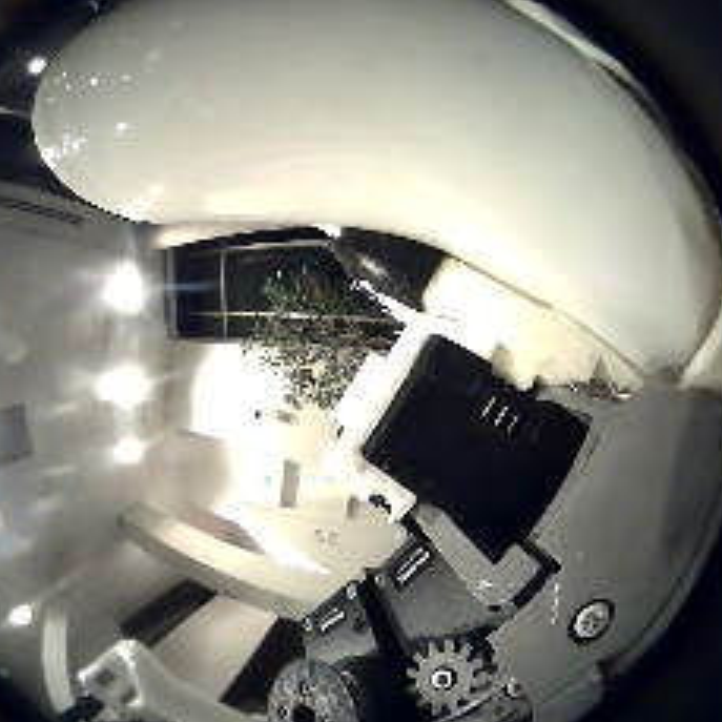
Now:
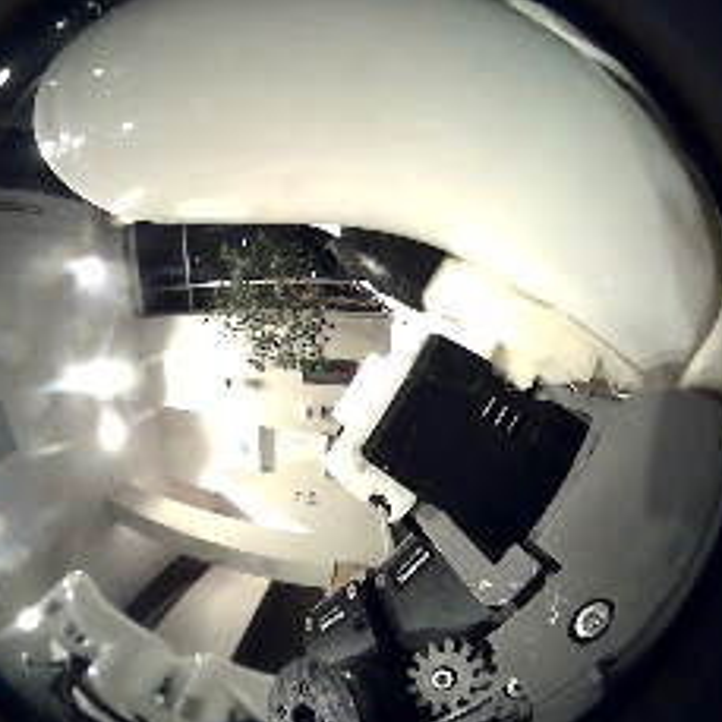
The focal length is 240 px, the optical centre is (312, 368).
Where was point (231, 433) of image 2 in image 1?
[255, 465]
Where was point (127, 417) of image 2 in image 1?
[149, 436]
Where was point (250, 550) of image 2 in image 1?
[263, 584]
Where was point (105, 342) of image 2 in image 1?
[132, 358]
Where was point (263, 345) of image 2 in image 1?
[298, 380]
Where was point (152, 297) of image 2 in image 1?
[185, 321]
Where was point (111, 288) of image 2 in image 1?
[143, 306]
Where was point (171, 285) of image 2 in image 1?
[206, 310]
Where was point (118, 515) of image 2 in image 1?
[128, 533]
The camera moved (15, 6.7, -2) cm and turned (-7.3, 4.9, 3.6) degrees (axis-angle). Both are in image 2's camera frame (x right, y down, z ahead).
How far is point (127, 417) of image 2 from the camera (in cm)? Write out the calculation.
Same point in image 1: (149, 436)
Lens distortion: too large to triangulate
Estimated depth ≈ 298.2 cm
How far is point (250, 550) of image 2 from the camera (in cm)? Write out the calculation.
Same point in image 1: (263, 584)
Lens distortion: too large to triangulate
Estimated depth ≈ 236.1 cm
